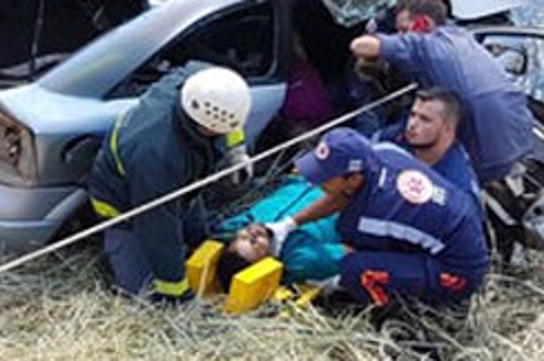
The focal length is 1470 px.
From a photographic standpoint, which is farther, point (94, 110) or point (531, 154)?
point (531, 154)

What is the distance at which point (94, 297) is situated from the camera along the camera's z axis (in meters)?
6.40

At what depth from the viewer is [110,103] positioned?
642cm

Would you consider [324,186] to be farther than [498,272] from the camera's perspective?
No

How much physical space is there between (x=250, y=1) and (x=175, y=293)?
1.40 metres

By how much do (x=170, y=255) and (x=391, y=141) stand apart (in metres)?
1.23

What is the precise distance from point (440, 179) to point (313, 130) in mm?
1003

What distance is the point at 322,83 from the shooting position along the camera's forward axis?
7.50 meters

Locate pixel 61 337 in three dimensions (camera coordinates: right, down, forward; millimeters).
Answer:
(-839, 626, 6001)

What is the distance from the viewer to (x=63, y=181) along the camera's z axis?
6.37m

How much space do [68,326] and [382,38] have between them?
2.03m

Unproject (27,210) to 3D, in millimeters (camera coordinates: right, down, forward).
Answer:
(-1029, 125, 6327)

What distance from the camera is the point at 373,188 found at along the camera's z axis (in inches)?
246

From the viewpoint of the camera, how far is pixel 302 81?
7285mm

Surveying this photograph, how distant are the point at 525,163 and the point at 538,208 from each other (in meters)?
0.49

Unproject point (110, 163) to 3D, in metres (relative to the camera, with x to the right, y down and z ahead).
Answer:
(-0.67, -0.07, 6.21)

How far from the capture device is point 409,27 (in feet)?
23.8

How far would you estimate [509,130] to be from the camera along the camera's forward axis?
695 centimetres

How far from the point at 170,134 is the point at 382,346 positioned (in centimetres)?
125

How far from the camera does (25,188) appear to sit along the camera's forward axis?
631 cm

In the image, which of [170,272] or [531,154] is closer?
[170,272]
